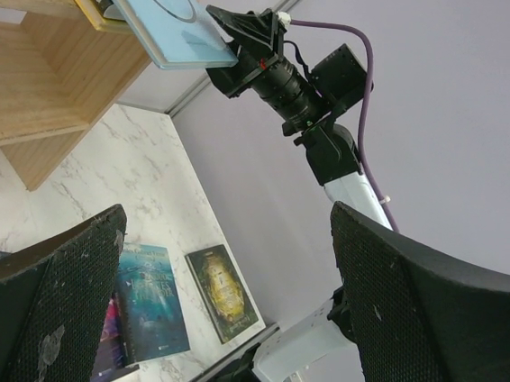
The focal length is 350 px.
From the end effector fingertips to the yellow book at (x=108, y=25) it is 24.3 centimeters.
